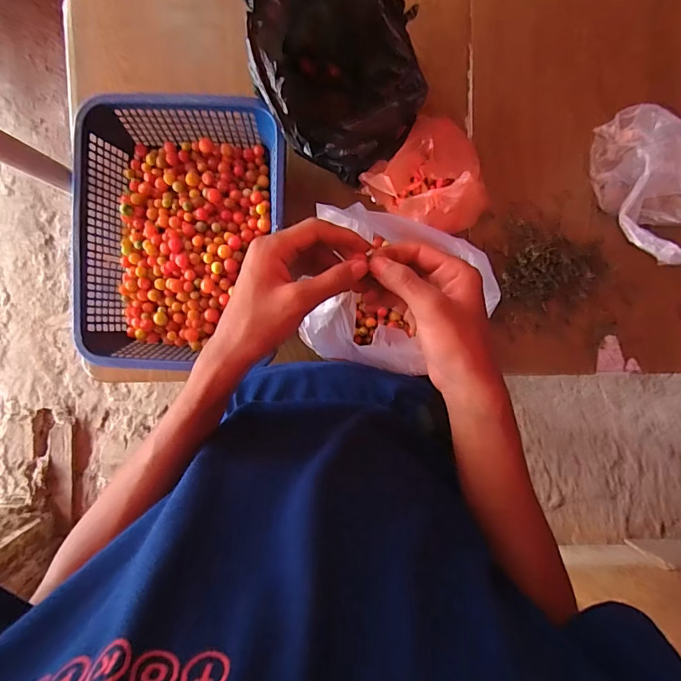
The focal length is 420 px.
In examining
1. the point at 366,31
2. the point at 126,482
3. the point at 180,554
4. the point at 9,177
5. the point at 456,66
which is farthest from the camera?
the point at 9,177

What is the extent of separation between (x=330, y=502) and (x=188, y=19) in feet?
2.474

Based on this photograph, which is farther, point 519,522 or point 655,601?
point 655,601

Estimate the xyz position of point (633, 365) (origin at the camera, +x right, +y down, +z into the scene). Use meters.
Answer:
(0.450, 0.040, 0.671)

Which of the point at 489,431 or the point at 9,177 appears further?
the point at 9,177

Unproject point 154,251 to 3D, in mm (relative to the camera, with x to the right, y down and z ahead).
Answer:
(-272, -130, 593)

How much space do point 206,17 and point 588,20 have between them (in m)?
0.588

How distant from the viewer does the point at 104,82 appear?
622 millimetres

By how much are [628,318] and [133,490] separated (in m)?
0.697

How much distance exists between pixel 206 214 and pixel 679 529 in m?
1.825

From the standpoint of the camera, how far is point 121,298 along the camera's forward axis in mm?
615

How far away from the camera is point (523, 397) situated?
1429 millimetres

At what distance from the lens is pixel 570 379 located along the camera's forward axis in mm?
1432

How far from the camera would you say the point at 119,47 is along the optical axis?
2.043ft

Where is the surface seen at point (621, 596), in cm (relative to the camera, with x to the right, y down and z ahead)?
(77.8, 71.4, 120.5)

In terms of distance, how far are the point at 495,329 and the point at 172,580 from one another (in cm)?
56.8

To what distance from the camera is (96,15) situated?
0.612 m

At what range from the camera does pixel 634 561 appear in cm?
132.7

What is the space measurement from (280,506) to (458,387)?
0.154 m

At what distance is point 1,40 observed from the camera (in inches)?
52.61

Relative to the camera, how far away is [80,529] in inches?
12.28

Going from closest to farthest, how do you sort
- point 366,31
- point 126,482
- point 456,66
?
point 126,482
point 366,31
point 456,66
